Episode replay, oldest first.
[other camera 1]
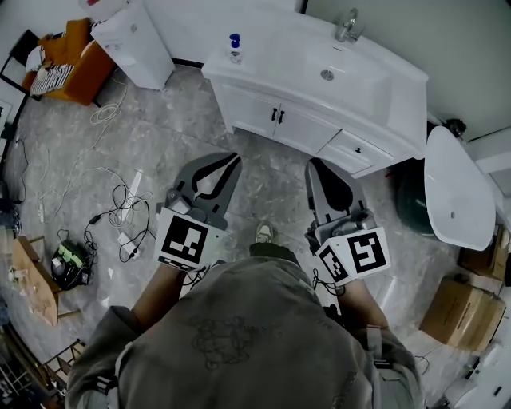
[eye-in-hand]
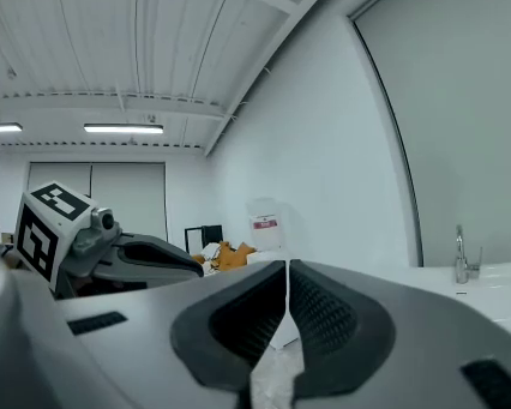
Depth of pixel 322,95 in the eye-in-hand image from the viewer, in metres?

Approx. 1.04 m.

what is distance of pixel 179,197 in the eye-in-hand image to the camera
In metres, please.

Approx. 3.98 m.

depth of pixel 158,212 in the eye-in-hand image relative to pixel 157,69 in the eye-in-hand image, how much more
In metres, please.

Approx. 2.32 m.

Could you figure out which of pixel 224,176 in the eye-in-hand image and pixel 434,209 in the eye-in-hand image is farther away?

Pixel 224,176 in the eye-in-hand image.

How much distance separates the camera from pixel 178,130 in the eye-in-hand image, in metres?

Approx. 3.15 m.

